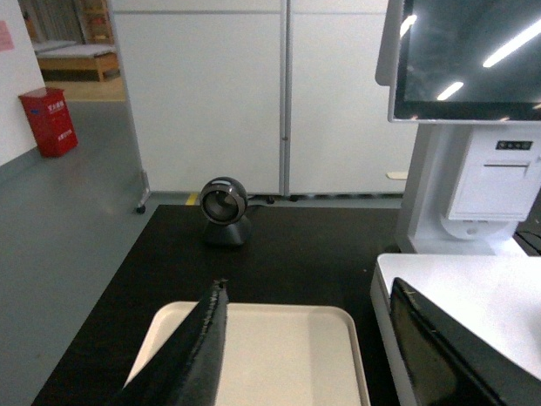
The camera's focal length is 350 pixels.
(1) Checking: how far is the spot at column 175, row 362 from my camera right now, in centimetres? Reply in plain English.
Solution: The z-distance from the camera to the spot at column 175, row 362 is 6.9cm.
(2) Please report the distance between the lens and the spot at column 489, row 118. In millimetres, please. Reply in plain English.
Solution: In this image, the depth of the spot at column 489, row 118 is roughly 435mm.
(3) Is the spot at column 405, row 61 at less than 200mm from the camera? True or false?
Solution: False
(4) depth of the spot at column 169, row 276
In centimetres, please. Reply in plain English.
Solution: The depth of the spot at column 169, row 276 is 61.9cm.
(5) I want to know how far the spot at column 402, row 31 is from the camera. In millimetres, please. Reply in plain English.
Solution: The spot at column 402, row 31 is at a depth of 413mm.
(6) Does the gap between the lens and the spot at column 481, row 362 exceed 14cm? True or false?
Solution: False
